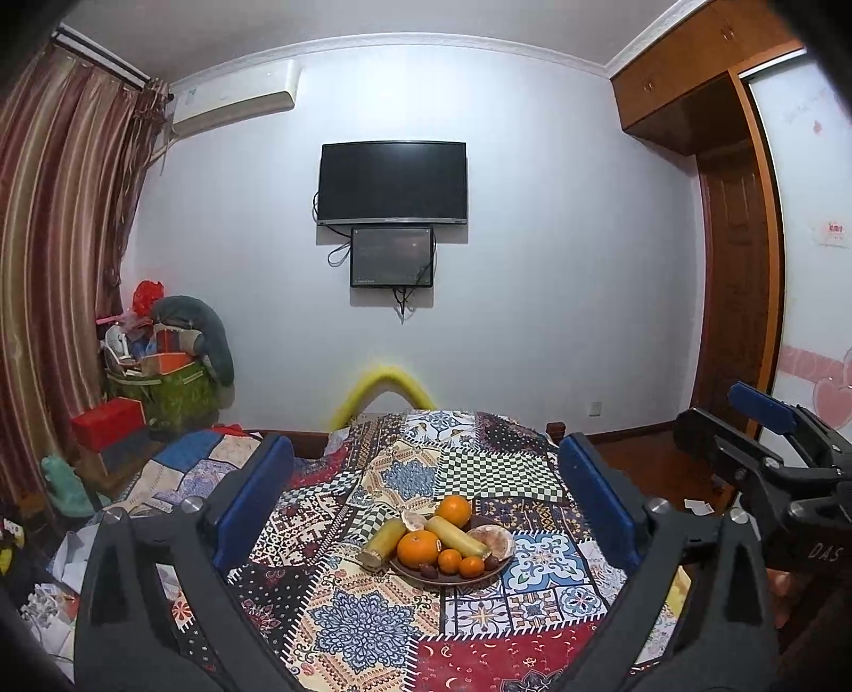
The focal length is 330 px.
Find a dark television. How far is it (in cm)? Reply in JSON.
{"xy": [392, 183], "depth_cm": 143.9}
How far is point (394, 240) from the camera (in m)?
1.484
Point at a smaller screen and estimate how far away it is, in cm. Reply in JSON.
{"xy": [391, 257], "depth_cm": 149.7}
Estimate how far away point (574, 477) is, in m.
0.119
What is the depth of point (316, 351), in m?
1.625
